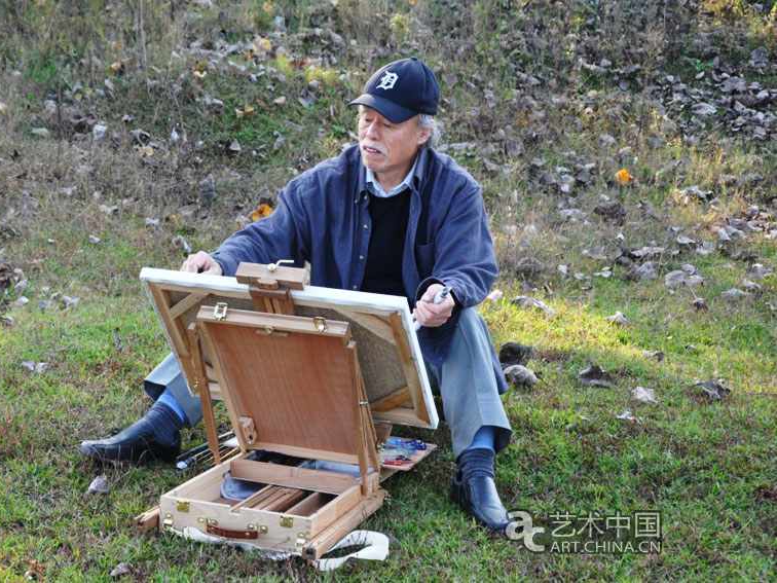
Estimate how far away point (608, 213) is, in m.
7.805
